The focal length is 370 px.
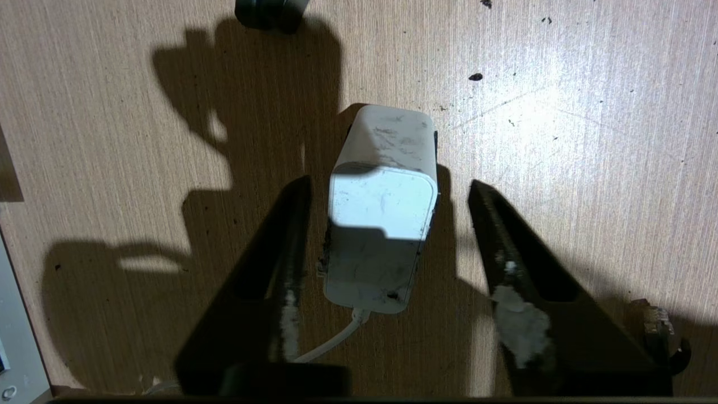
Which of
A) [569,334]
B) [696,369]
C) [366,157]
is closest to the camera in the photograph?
[569,334]

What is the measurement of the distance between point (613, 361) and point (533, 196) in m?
0.098

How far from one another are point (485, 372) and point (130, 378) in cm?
18.8

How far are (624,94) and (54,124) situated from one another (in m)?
0.238

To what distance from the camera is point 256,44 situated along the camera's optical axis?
0.468ft

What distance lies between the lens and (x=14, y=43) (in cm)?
15.3

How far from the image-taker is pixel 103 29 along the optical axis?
0.148m

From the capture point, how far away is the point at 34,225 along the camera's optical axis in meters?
0.177

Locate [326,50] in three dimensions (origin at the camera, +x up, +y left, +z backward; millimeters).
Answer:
(58, 13, -142)

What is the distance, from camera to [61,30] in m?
0.150

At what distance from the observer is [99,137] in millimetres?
161

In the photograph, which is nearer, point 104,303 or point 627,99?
point 627,99

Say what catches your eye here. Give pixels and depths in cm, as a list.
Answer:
- white adapter (381, 206): 10.0 cm

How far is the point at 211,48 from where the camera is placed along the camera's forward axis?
0.475 feet

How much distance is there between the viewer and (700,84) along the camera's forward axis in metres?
0.138

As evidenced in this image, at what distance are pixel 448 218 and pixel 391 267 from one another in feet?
0.183

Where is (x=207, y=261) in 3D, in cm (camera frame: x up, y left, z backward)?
(-2.8, 7.1, -17.2)

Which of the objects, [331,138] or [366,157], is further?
[331,138]
